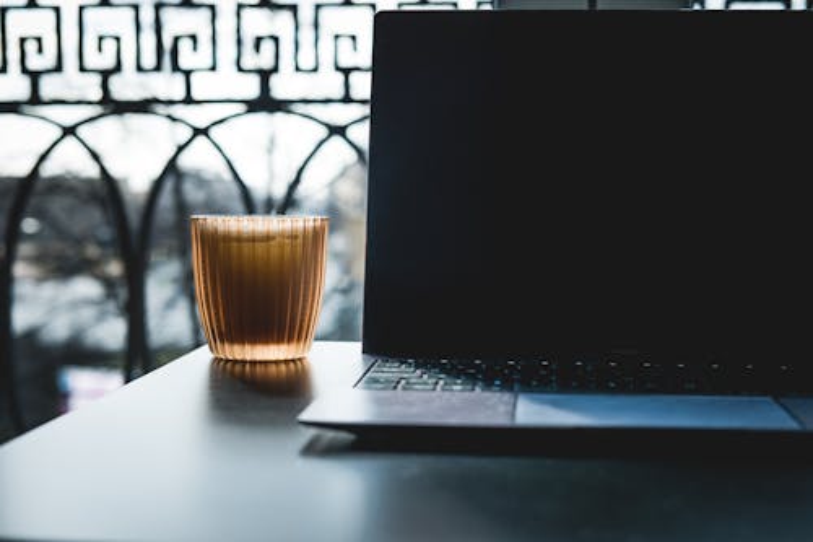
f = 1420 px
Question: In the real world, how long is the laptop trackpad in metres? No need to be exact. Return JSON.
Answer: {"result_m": 0.12}

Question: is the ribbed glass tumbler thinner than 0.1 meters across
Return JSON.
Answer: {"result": true}

